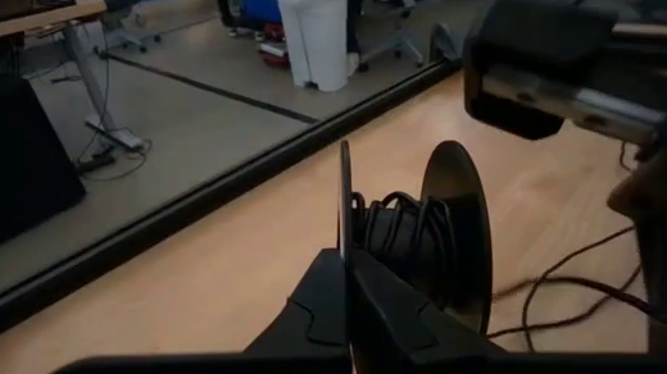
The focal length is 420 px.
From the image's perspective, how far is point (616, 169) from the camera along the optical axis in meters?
0.34

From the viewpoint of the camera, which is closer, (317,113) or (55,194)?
(55,194)

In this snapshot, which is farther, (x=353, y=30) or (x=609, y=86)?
(x=353, y=30)

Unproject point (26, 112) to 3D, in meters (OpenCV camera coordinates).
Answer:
(-1.190, -0.291, 1.547)

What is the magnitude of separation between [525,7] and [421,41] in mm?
3230

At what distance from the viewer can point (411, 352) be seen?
0.197ft

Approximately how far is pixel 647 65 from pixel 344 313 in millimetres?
116

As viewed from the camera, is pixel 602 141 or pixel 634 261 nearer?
pixel 634 261

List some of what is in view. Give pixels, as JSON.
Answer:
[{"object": "spool", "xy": [421, 236]}]

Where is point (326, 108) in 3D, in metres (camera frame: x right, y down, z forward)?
(-0.045, -0.465, 2.475)

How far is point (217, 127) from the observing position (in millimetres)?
2369

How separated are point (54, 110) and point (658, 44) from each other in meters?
3.46

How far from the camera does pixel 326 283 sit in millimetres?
83

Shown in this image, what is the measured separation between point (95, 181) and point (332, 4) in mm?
1621

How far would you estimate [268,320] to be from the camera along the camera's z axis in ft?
0.80

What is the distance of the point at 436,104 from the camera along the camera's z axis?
1.565 feet

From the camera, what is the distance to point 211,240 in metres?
0.31

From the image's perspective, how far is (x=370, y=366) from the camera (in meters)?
0.08
